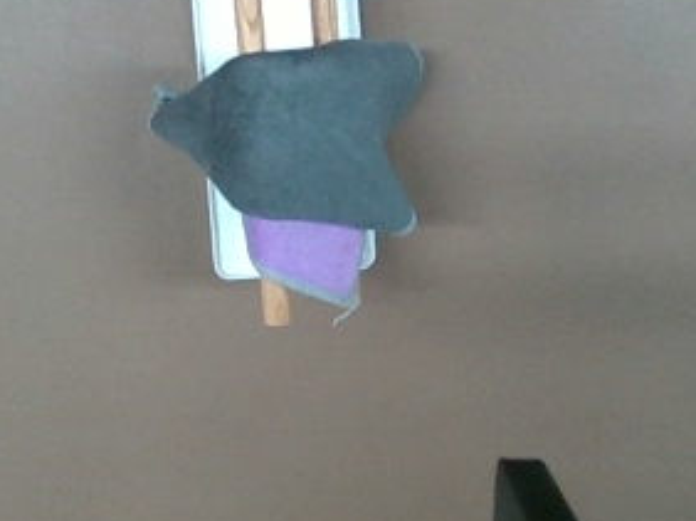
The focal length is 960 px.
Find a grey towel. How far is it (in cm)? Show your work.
Location: (287, 127)
Edges: (282, 217), (288, 49)
Span in pixels = √((288 - 282)² + (217 - 49)²) = 168 px
Real span ≈ 8.6 cm
Depth = focal length · real span / span in pixels = 960 · 8.6 / 168 = 49.1 cm
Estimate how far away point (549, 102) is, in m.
0.63
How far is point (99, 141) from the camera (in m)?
0.63
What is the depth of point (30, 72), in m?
0.62
